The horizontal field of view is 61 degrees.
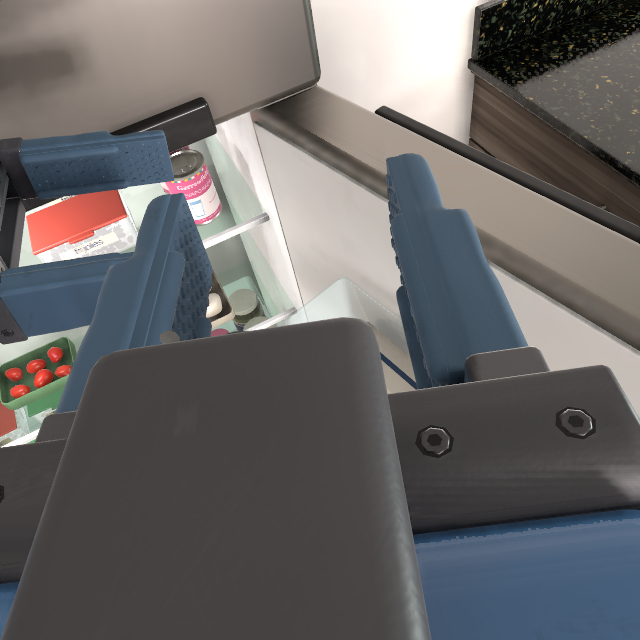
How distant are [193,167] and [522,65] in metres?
0.664

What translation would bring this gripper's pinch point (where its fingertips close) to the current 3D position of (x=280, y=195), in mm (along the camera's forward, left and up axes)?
(469, 38, 115)

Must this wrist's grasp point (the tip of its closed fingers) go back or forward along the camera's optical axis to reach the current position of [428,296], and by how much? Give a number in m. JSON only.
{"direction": "back", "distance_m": 0.052}

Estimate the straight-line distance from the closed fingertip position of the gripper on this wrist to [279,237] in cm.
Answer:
74.9

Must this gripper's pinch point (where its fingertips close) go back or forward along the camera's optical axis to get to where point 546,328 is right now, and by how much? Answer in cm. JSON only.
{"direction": "forward", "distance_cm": 24.2}

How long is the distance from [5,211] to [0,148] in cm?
3.4

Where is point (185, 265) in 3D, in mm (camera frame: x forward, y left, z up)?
(139, 35, 14)

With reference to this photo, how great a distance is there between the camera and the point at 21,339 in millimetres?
238

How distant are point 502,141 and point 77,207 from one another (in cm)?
82.9

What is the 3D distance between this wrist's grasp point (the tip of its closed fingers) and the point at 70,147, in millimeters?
188

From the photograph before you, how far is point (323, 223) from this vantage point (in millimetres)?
582

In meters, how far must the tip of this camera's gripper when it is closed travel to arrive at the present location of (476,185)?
0.321

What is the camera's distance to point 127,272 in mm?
123

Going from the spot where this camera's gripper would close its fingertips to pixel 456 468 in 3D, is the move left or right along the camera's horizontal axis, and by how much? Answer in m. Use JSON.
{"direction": "right", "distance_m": 0.025}

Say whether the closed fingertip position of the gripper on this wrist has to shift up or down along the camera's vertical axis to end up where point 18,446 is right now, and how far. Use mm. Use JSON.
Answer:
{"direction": "down", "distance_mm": 48}

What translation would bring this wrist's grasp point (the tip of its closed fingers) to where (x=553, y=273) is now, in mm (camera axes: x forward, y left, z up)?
(219, -170, 3)

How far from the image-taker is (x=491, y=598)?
55mm

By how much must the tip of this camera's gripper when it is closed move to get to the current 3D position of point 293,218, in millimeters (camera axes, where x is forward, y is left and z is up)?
(481, 24, 90)

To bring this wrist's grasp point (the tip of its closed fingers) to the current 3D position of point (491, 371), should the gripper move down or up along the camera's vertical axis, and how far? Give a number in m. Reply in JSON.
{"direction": "down", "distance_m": 0.038}

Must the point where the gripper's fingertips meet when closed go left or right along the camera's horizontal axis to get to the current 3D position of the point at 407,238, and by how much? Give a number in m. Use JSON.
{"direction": "right", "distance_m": 0.027}
